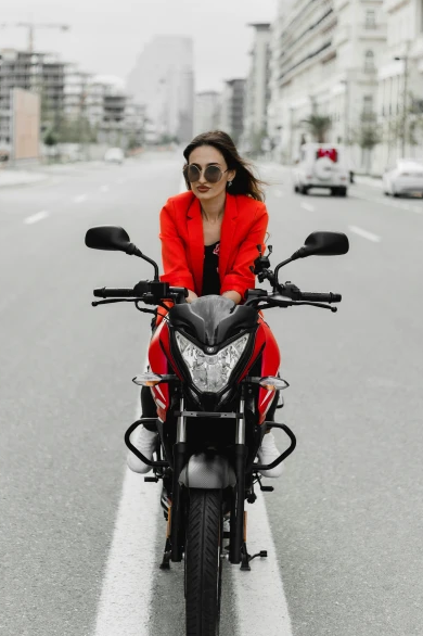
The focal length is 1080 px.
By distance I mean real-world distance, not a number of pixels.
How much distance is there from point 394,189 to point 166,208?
34.8 metres

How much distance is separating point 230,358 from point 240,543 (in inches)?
22.8

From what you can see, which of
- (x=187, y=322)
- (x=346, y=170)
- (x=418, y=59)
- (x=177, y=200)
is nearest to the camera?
(x=187, y=322)

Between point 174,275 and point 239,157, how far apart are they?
1.68 ft

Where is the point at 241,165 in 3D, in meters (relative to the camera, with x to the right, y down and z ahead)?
(0.11, -0.56, 3.95)

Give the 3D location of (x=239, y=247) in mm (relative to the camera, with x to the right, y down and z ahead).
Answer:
(100, -252, 3871)

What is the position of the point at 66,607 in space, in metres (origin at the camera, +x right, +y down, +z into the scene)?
(-0.47, 0.94, 3.54)

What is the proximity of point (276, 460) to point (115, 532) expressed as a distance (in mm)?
962

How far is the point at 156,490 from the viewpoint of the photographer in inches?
189

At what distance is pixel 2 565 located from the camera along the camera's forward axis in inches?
153

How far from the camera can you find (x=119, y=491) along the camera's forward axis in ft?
15.8

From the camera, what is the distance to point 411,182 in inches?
1462

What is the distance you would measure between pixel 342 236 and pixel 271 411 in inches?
26.2

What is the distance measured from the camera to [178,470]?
329 cm

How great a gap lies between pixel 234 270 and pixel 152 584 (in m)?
1.12

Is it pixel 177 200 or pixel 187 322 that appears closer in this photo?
pixel 187 322

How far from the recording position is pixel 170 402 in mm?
3448

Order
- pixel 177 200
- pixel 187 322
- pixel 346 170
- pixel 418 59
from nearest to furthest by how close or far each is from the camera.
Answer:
pixel 187 322, pixel 177 200, pixel 346 170, pixel 418 59

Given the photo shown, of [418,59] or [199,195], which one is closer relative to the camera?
[199,195]

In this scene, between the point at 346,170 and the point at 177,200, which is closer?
the point at 177,200

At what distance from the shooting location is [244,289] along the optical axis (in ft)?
12.4

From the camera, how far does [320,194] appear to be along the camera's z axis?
3866 cm

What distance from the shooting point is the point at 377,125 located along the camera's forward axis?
224 feet
